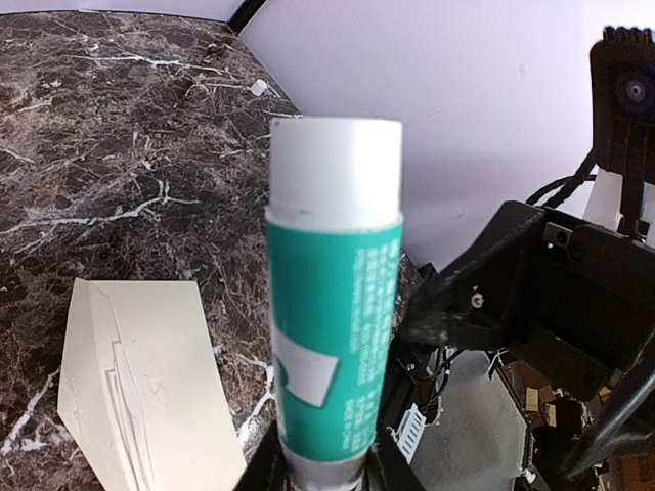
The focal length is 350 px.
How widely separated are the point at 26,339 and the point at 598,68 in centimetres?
37.0

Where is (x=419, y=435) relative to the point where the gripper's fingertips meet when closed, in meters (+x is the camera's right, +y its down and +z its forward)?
(0.144, 0.221, 0.357)

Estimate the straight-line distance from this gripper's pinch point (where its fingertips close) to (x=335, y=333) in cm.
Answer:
5.5

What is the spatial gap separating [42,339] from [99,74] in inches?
13.38

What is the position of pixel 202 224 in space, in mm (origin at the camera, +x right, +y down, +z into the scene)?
(-130, -25, 377)

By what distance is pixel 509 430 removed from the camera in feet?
2.162

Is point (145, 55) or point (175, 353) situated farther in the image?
point (145, 55)

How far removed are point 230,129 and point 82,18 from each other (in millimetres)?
311

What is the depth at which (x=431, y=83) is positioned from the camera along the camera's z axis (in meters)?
0.599

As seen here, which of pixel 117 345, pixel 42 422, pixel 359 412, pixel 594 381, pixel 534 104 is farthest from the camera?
pixel 534 104

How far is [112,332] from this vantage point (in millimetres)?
252

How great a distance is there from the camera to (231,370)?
0.317 metres

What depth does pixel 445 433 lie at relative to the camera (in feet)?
1.621

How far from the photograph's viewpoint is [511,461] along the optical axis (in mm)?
605

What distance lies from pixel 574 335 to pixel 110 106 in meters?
0.478

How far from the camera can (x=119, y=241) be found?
0.973 feet

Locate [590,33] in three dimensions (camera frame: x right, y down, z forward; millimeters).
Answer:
(484, -382, 413)

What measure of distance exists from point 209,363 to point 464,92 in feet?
2.001

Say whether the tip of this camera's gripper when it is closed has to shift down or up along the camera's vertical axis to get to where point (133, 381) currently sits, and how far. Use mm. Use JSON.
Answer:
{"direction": "down", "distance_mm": 55}

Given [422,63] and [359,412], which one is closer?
[359,412]

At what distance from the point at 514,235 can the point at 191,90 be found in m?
0.498

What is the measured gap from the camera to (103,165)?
1.038 ft

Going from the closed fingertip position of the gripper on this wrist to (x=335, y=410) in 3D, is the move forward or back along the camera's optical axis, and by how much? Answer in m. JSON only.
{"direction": "back", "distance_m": 0.032}

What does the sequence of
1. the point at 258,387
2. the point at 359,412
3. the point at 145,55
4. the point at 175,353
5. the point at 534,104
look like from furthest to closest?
the point at 534,104, the point at 145,55, the point at 258,387, the point at 175,353, the point at 359,412

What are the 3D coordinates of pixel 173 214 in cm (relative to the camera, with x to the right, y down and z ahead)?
(-15.7, -3.5, 35.6)

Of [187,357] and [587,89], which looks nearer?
[187,357]

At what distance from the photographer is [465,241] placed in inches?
26.83
